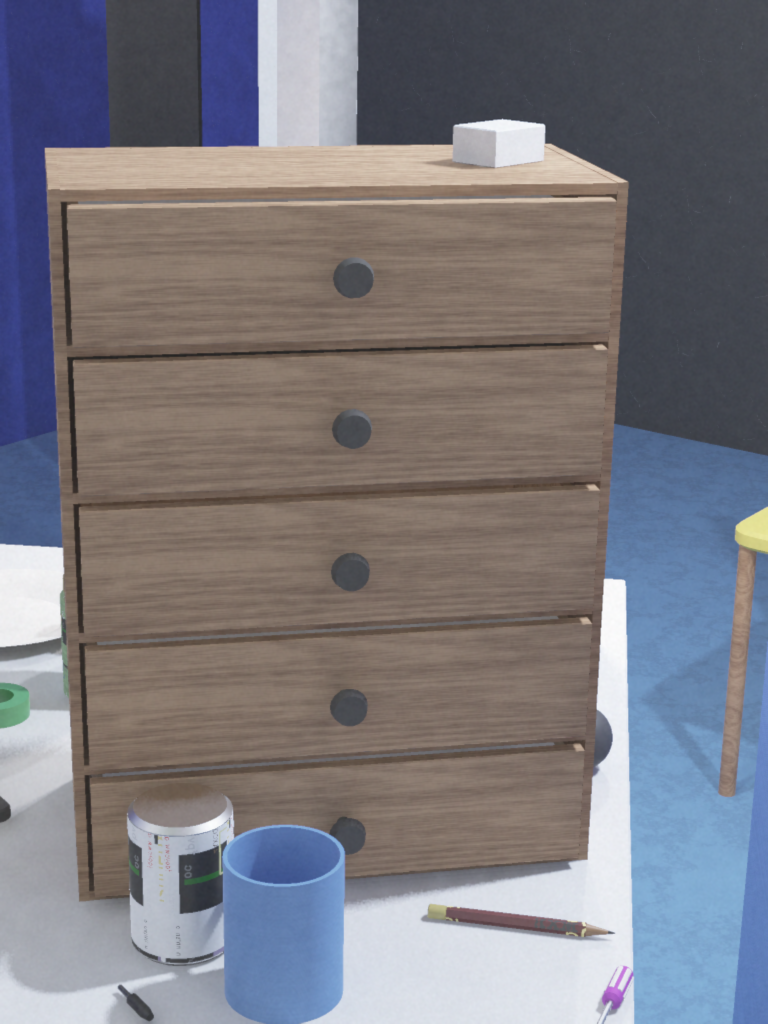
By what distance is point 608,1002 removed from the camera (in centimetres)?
122.6

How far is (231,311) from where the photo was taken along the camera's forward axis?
3.997ft

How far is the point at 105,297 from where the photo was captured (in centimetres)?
119.9

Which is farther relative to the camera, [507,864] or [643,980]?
[643,980]

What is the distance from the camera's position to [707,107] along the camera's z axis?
4602 millimetres

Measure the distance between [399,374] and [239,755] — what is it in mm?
307

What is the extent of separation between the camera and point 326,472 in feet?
4.161

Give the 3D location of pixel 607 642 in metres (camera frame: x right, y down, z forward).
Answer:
(0.228, 0.133, 1.841)

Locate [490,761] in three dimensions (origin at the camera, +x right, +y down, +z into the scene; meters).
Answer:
(0.081, 0.189, 1.367)

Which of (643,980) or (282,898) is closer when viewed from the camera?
(282,898)

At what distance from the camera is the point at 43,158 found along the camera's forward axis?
15.160 ft

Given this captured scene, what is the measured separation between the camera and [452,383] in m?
1.264

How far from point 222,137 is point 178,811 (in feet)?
13.430

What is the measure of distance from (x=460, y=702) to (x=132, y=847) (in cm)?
26.5

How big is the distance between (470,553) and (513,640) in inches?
3.10

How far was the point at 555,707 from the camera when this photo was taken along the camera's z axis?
1.363 metres

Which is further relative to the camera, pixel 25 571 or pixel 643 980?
pixel 643 980
